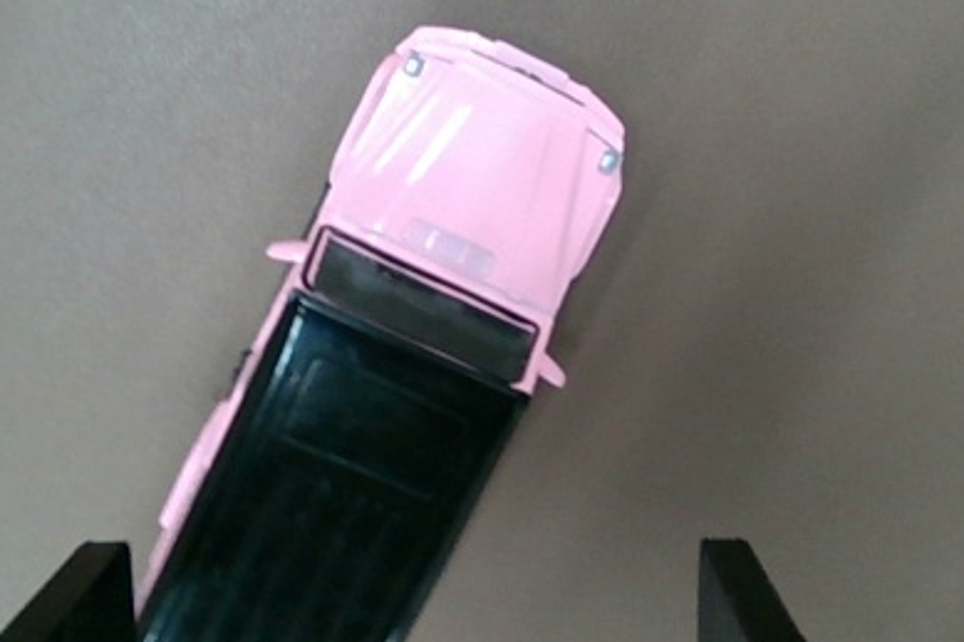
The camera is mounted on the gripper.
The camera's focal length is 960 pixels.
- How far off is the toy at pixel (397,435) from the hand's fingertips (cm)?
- Approx. 2.4 cm
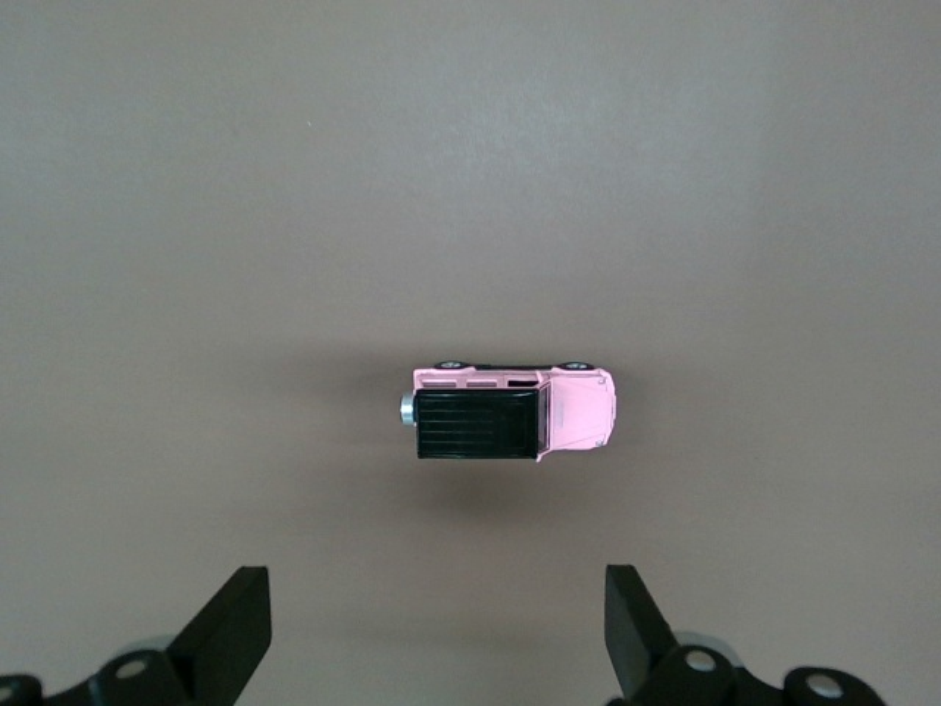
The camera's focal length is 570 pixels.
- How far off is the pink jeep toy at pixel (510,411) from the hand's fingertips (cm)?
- Approx. 17.1 cm
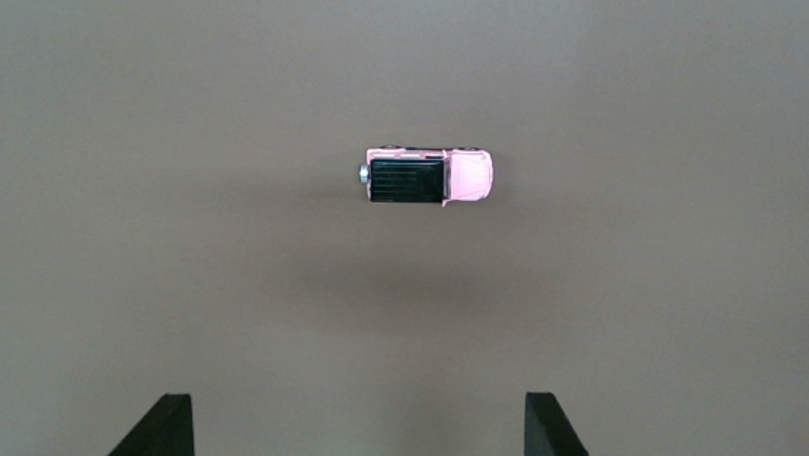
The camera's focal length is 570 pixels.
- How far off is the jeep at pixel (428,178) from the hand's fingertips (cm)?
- Approx. 38.8 cm
